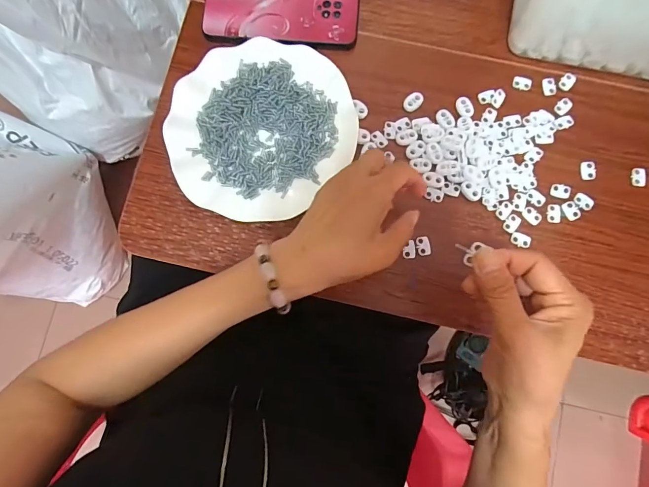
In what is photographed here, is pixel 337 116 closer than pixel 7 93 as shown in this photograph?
Yes

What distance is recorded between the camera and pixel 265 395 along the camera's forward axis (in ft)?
1.174

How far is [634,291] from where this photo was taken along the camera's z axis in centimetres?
37.1

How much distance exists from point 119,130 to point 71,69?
4.86 inches

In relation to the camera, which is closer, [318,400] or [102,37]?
[318,400]

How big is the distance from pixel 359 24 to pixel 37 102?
604 millimetres

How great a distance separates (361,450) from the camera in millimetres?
390

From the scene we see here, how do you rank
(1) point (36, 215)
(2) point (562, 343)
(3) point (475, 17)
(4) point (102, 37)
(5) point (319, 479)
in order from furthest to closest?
(1) point (36, 215) → (4) point (102, 37) → (3) point (475, 17) → (5) point (319, 479) → (2) point (562, 343)

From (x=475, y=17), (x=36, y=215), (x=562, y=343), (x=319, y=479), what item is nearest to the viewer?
(x=562, y=343)

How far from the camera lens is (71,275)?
0.771m

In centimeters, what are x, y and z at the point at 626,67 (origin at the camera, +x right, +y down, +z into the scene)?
(31.3, -18.2, 39.1)

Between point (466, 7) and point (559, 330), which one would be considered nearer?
point (559, 330)

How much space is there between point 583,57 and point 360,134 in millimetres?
242

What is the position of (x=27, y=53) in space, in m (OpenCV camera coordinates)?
(-0.486, -0.310, 0.617)

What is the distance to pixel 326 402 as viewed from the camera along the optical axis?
1.280 feet

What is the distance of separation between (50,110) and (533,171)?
775 millimetres

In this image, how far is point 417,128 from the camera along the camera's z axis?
1.277 ft

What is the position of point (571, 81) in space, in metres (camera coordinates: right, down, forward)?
(0.260, -0.171, 0.397)

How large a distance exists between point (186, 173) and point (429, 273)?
0.260 metres

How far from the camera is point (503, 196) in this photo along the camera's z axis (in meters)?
0.382

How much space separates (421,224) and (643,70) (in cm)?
27.9

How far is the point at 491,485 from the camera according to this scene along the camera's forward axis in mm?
294

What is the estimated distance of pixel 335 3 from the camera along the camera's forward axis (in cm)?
40.3
